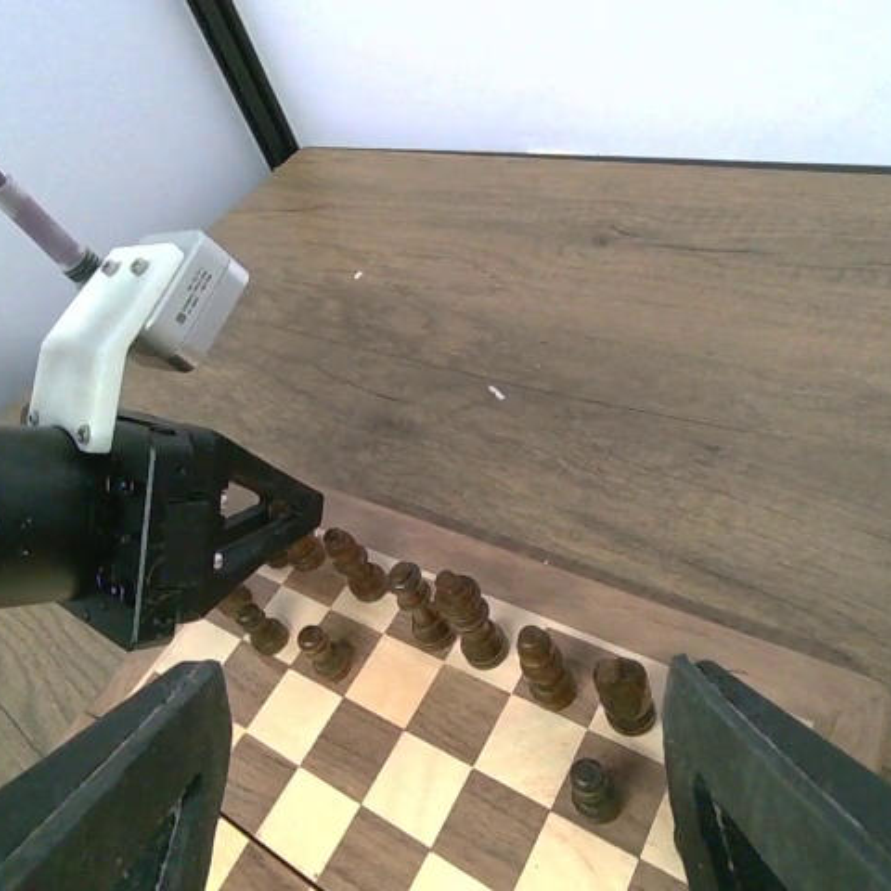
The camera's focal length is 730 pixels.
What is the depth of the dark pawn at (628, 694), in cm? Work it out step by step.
True size ≈ 1.6 cm
Opposite edges: (600, 701), (651, 690)
Size in the image = √((651 − 600)² + (701 − 690)²) = 52 px
Distance = focal length × true size / size in the image = 730 × 1.6 / 52 = 22.5 cm
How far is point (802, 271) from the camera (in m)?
0.403
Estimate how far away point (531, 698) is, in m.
0.265
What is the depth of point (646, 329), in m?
0.409
